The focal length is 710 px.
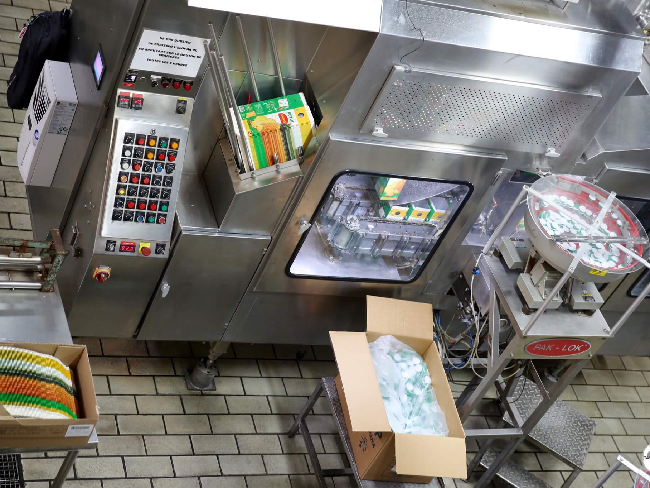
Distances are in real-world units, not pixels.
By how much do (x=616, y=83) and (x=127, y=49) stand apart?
7.80 ft

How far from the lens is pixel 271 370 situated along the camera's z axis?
14.5 feet

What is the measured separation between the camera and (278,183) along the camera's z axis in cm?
346

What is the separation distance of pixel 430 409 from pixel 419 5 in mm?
2055

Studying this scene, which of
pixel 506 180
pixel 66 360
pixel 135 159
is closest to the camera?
pixel 66 360

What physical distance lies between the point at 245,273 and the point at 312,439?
1114 mm

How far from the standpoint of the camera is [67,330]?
2.84 meters

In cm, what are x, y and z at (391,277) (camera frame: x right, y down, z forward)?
(38, 20, 411)

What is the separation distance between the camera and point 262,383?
4331mm

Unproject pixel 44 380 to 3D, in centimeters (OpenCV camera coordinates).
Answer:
(-98, 48, 251)

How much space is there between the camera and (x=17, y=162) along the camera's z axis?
4760mm

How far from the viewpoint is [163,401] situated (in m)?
4.00

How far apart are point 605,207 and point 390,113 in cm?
120

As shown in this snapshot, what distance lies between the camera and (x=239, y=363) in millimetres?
4396

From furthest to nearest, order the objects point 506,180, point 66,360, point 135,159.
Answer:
point 506,180
point 135,159
point 66,360

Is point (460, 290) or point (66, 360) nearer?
point (66, 360)

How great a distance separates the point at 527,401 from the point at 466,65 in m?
2.36

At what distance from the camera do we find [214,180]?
3.67 metres

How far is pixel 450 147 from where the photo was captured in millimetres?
3619

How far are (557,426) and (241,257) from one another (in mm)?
2346

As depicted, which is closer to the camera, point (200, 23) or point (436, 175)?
point (200, 23)

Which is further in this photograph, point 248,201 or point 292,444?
point 292,444

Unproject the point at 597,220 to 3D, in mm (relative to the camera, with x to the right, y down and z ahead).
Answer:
(1355, -115, 3512)
